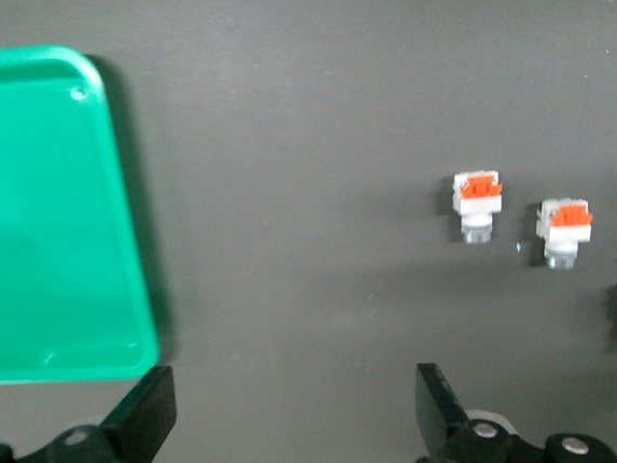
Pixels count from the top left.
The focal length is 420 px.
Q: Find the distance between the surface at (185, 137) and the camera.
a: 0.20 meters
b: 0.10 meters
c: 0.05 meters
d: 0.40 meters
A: d
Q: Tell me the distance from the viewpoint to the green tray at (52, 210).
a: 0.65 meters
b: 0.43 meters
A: b
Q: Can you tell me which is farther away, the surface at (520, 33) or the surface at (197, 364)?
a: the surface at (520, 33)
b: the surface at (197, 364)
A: b
